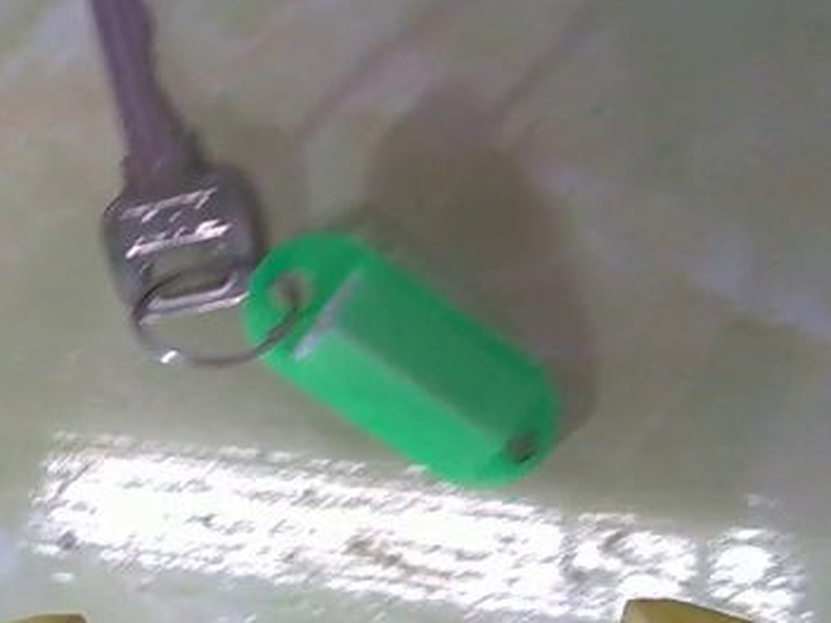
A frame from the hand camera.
### For the key @ (x=181, y=230) to come late in a sideways sweep across the picture, which side should the sweep start on, right or left?
right

### Drawing a vertical line through the key @ (x=181, y=230), how many of the green tag @ (x=382, y=349) and the key @ (x=181, y=230) lie strictly to its right in the picture: one or none?
one

### With y measured upward from the image's bottom edge, which of the key @ (x=181, y=230) or the green tag @ (x=382, y=349) comes first when sorting by y descending?
the key

